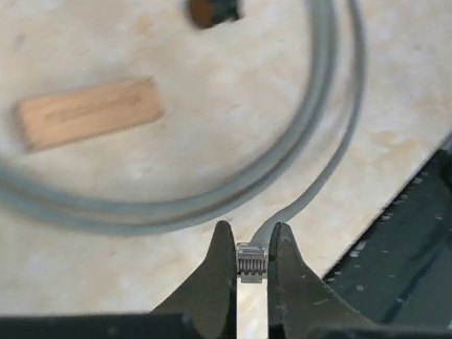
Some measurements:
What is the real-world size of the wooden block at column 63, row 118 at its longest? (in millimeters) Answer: 75 millimetres.
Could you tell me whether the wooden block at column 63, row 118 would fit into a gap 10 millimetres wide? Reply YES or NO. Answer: NO.
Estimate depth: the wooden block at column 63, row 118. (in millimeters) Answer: 236 millimetres.
